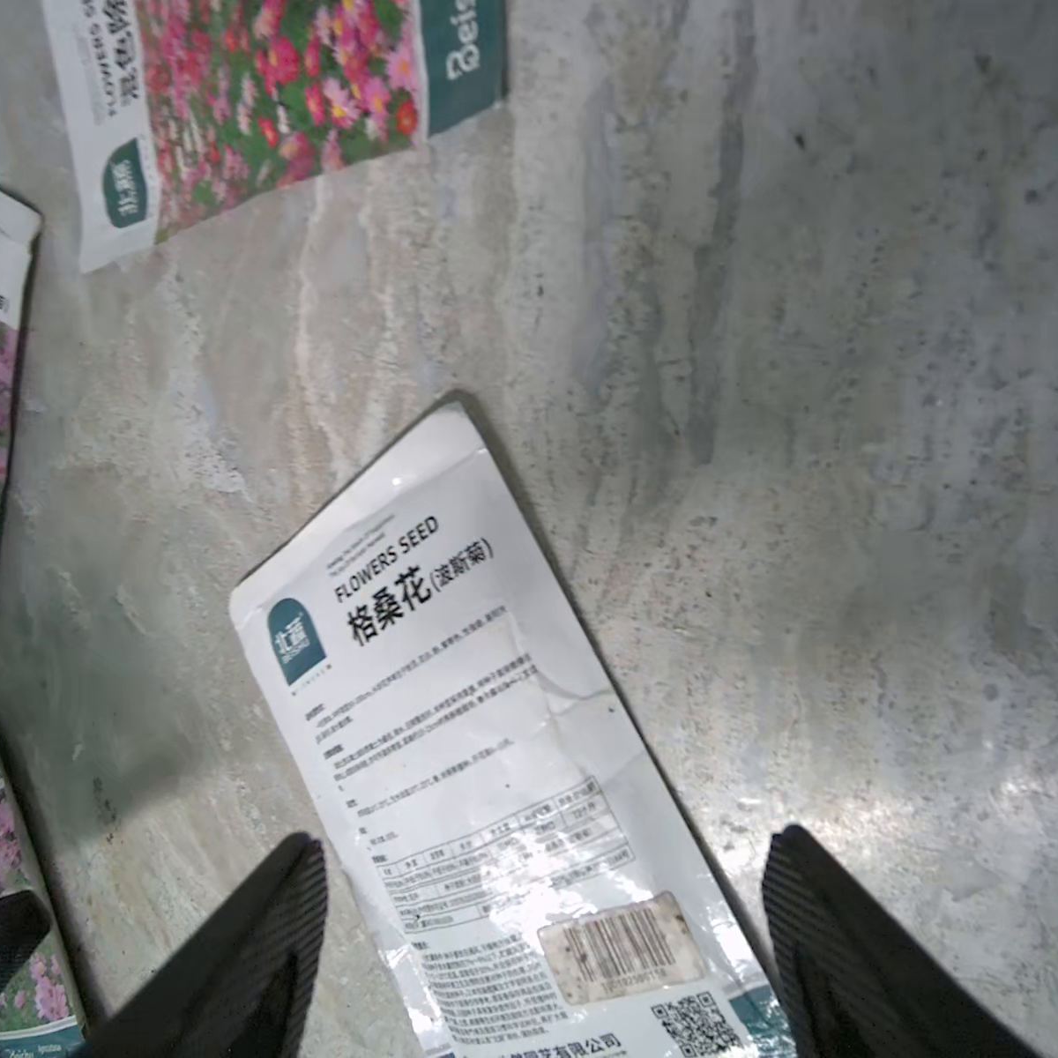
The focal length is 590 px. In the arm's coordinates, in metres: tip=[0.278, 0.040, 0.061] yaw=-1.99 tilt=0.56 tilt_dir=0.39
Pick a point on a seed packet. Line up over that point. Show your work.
Seed packet: at (219, 97)
Where the gripper would land: (632, 722)
Offset right in the picture ~ -0.131 m
Offset up in the picture ~ 0.165 m
Picture right, in the arm's axes = (cos(yaw), sin(yaw)) = (cos(-1.99), sin(-1.99)) = (-0.407, -0.913)
Picture up, in the arm's axes = (-sin(yaw), cos(yaw)) = (0.913, -0.407)
Move = offset right * picture right + offset up * picture up = -0.131 * (-0.407, -0.913) + 0.165 * (0.913, -0.407) = (0.204, 0.052) m
New position = tip + move = (0.278, 0.040) + (0.204, 0.052) = (0.482, 0.092) m
Length of the move = sqrt(0.204**2 + 0.052**2) = 0.211 m
Lined up to begin with (within 0.02 m)? 0.211 >= 0.02, so no
